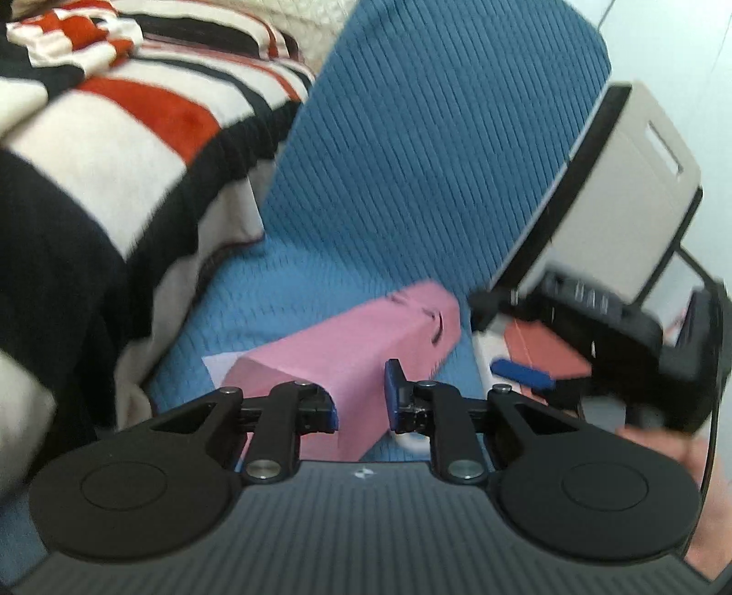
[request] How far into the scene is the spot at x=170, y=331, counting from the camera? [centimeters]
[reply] 26 cm.
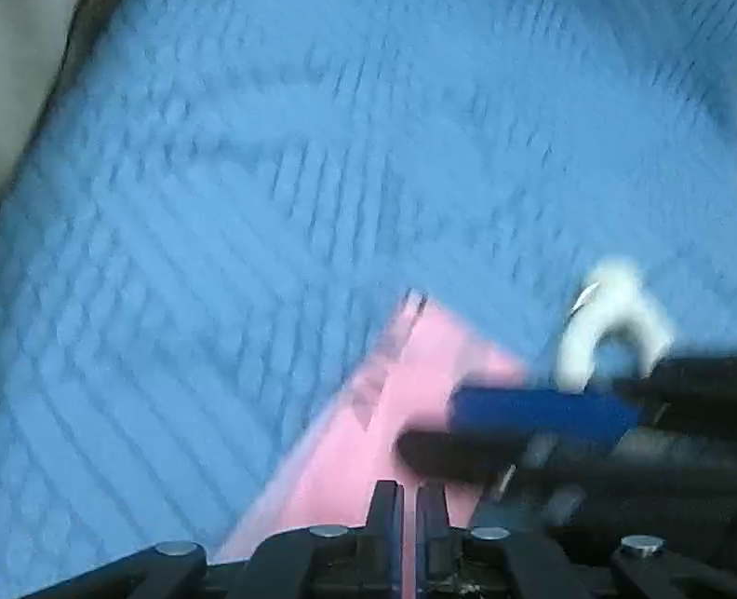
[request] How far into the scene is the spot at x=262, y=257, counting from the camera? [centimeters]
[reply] 25 cm.
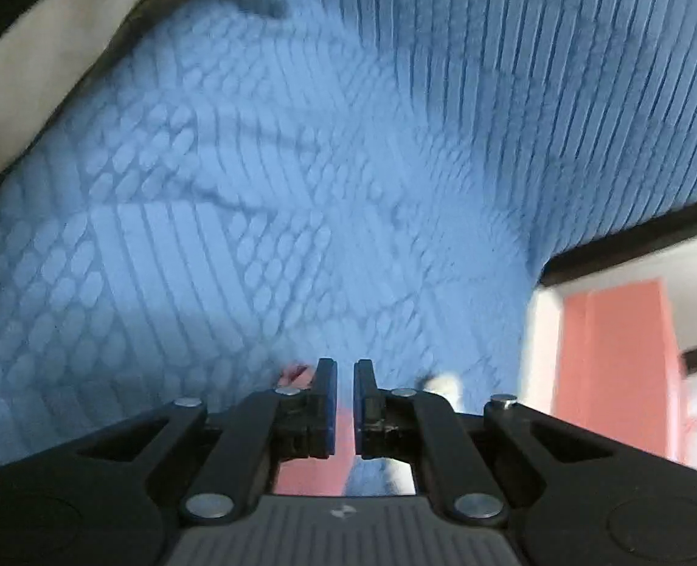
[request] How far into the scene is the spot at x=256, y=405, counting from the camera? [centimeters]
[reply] 10 cm.
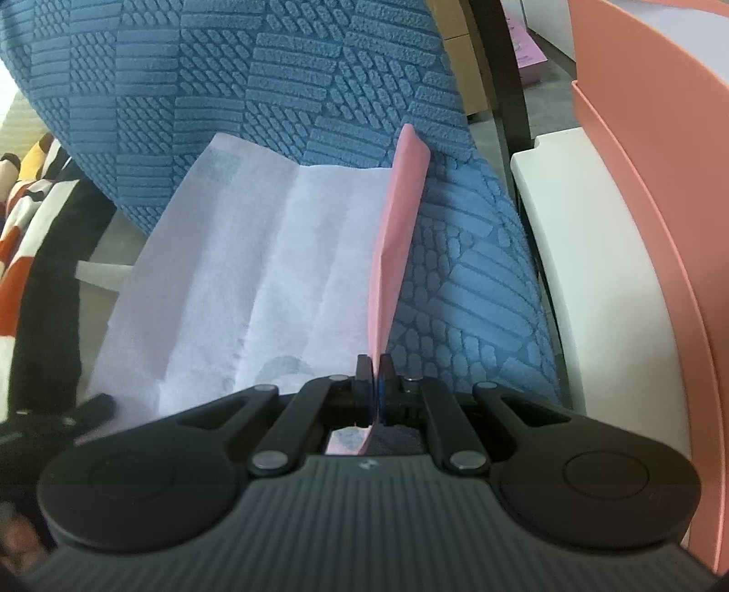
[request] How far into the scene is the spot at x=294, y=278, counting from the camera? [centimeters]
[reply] 23 cm.
